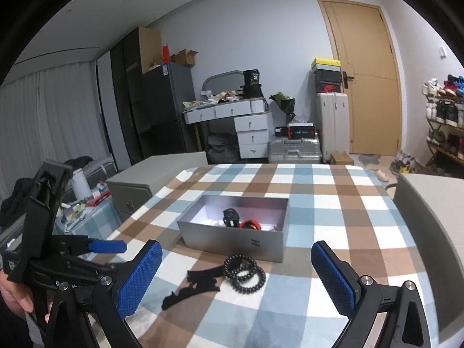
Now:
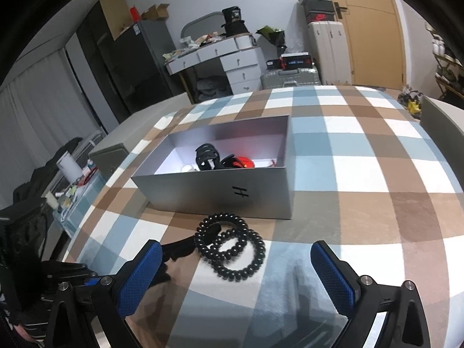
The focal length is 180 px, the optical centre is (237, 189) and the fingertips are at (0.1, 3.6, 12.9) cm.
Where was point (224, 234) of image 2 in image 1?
[242, 266]
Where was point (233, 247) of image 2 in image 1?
[247, 274]
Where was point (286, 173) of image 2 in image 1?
[282, 235]
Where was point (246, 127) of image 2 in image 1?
[258, 202]
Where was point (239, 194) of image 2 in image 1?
[254, 244]
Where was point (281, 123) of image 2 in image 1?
[282, 203]
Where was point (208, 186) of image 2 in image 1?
[231, 237]
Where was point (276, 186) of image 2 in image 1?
[276, 242]
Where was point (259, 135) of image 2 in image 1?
[267, 208]
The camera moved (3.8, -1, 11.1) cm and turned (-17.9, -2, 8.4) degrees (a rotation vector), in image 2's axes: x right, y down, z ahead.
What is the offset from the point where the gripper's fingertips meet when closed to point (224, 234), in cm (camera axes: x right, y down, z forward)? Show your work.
Same point in image 1: (242, 266)
Lens distortion: too large to triangulate
Estimated depth ≈ 16.8 cm
Right of the camera = (x − centre x) × depth / focal length = (224 − 237) × 16.8 / 180 = -1.2 cm
Down from the camera = (y − centre y) × depth / focal length = (234 − 189) × 16.8 / 180 = 4.2 cm
From the fingertips = (right, down, depth) − fingertips = (-1.2, 4.2, 16.8) − (0.1, 3.6, 12.9) = (-1.3, 0.6, 3.9) cm
Between the fingers? no
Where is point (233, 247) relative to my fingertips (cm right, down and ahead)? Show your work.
Same point in image 1: (247, 274)
Lens distortion: too large to triangulate
Estimated depth ≈ 14.6 cm
Right of the camera = (x − centre x) × depth / focal length = (233 − 237) × 14.6 / 180 = -0.3 cm
Down from the camera = (y − centre y) × depth / focal length = (247 − 189) × 14.6 / 180 = 4.7 cm
From the fingertips = (right, down, depth) − fingertips = (-0.3, 4.7, 14.6) − (0.1, 3.6, 12.9) = (-0.4, 1.1, 1.7) cm
Between the fingers? maybe
